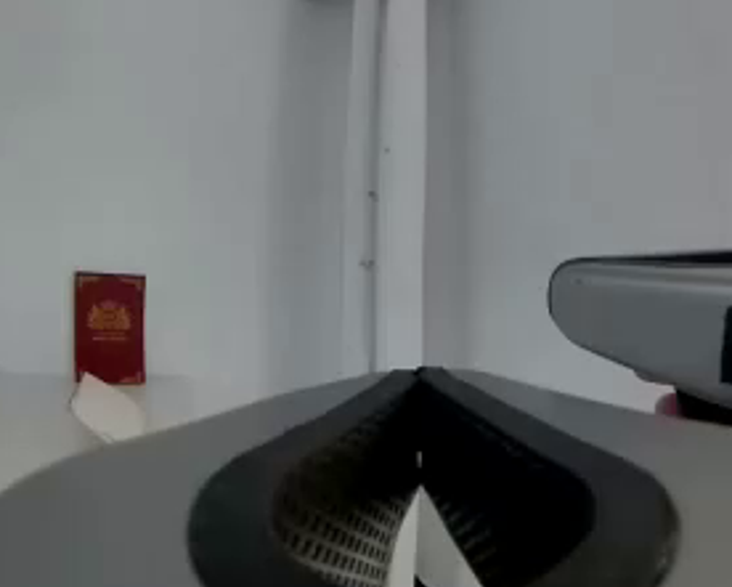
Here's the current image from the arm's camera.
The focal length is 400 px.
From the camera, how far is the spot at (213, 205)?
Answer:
107.5cm, roughly.
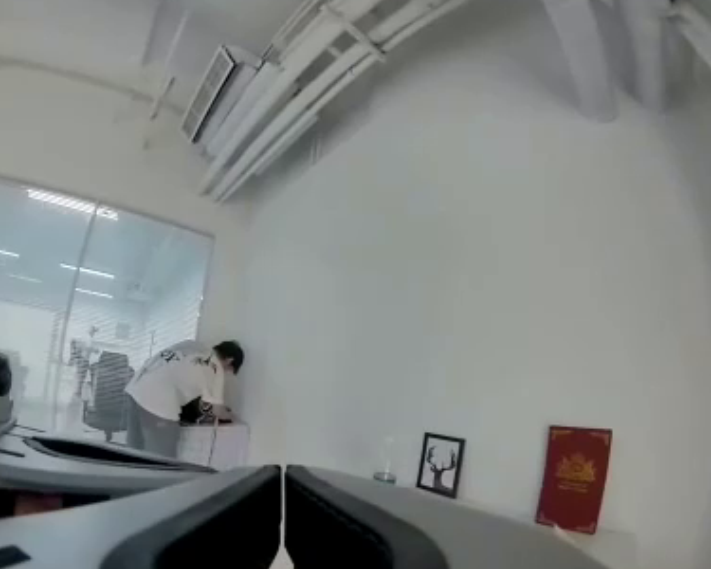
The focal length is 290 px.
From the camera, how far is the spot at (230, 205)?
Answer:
274.4cm, roughly.
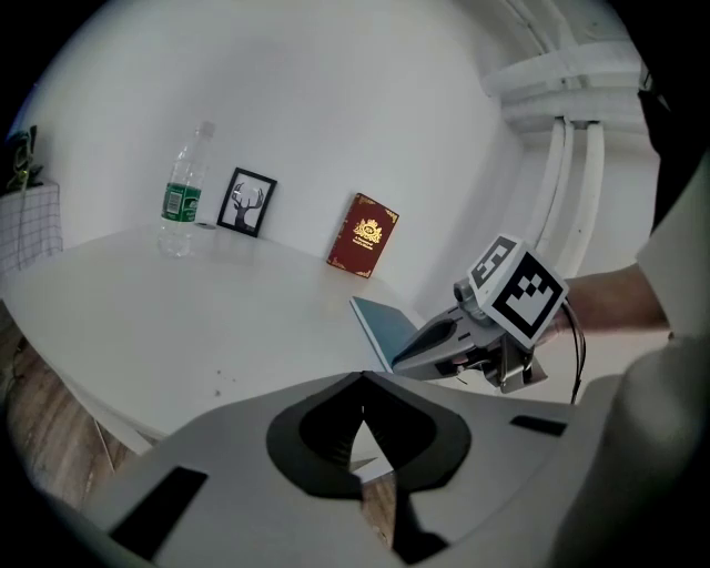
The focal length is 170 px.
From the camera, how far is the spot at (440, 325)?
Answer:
19.6cm, roughly.
